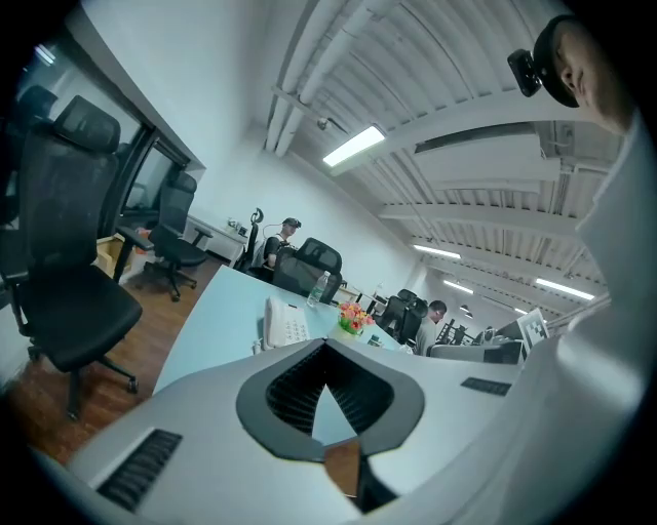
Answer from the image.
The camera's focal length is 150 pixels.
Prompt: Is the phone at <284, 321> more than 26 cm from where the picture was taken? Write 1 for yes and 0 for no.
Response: 1

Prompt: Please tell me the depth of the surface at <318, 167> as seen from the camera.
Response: Approximately 299 cm

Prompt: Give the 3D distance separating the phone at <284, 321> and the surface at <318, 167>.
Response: Approximately 334 cm

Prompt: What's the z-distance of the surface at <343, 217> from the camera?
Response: Approximately 353 cm

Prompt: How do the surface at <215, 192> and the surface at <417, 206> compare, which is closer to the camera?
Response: The surface at <215, 192>

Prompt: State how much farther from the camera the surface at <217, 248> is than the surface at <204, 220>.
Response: Approximately 103 cm

